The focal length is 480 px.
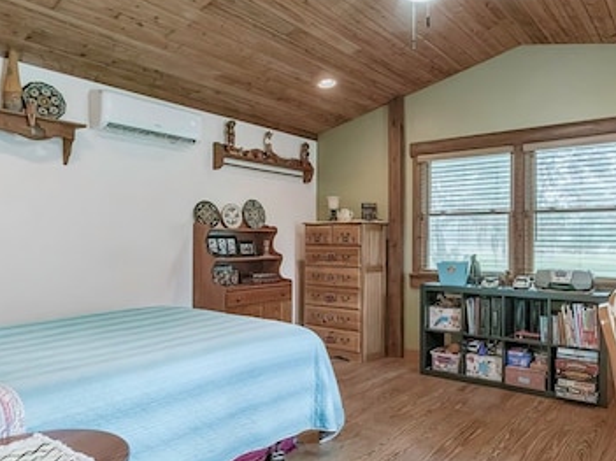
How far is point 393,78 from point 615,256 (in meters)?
2.40

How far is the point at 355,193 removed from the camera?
5.09m

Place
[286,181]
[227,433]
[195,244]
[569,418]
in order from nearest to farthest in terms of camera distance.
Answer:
[227,433], [569,418], [195,244], [286,181]

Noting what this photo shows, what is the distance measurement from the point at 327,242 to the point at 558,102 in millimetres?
2419

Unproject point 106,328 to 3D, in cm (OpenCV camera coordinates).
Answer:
(-112, 56, 286)

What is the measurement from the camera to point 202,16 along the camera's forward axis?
315cm

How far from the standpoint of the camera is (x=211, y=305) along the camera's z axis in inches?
163

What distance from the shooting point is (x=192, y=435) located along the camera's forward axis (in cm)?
204

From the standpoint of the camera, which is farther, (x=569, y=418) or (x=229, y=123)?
(x=229, y=123)

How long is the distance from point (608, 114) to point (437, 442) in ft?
9.13

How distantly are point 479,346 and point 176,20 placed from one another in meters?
3.31

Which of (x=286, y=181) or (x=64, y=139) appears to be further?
(x=286, y=181)

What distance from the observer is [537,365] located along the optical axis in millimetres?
3507

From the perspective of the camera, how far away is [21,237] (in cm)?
335

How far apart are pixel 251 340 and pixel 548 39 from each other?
327 cm

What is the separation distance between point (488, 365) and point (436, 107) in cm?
241

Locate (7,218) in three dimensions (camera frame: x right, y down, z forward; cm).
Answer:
(-188, -8, 329)

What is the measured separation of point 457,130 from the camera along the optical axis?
4.36 metres

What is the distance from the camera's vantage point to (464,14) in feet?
10.7

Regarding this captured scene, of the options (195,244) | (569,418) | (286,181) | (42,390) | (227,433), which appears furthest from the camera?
(286,181)

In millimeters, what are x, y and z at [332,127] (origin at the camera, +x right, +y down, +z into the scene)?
(299, -1128, 5237)

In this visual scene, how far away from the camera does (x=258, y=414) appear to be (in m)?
2.31
